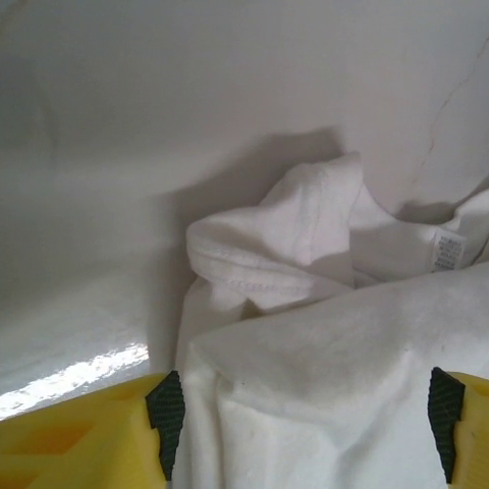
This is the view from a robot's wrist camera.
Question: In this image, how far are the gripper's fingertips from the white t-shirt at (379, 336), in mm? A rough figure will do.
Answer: 50 mm.

